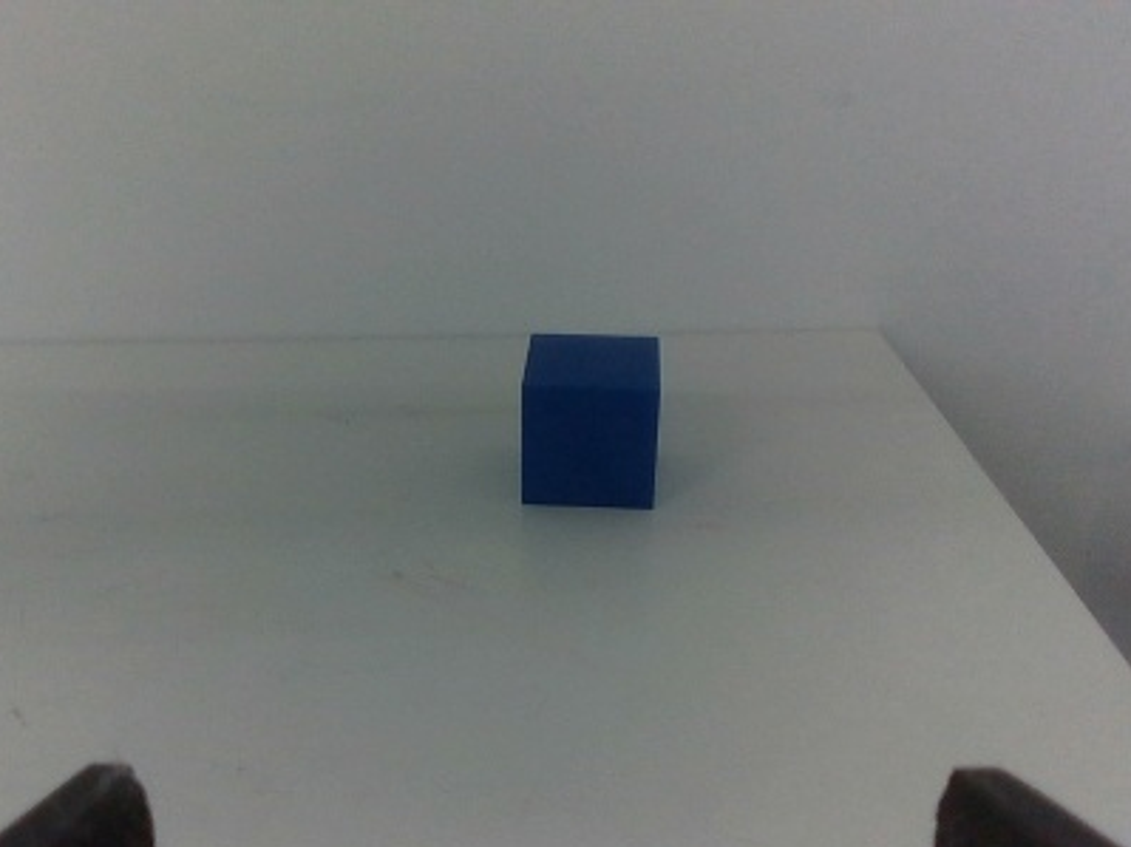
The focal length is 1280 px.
To pick up the blue cube, how wide is it across (millimeters)? Reply in plain English.

My estimate is 50 millimeters.

